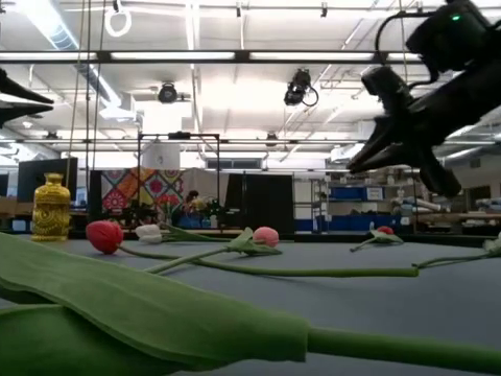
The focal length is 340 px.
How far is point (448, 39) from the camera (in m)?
0.395
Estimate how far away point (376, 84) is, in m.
0.392
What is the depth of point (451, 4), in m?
0.396
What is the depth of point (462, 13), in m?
0.393
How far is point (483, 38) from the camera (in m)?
0.385
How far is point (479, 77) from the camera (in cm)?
38.3
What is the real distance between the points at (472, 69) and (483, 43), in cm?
3.3
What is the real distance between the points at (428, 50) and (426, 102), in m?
0.070
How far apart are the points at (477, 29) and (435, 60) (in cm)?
4.7
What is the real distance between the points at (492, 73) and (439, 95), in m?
0.053
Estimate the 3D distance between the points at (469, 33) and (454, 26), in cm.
1.7
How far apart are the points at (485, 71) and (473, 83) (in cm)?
1.7
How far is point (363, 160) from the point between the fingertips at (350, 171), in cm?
2.4
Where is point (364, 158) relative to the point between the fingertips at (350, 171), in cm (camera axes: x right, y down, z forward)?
1.0, -1.6, -1.9
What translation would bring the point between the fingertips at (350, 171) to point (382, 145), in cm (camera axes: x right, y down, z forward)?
2.5, -3.0, -3.2
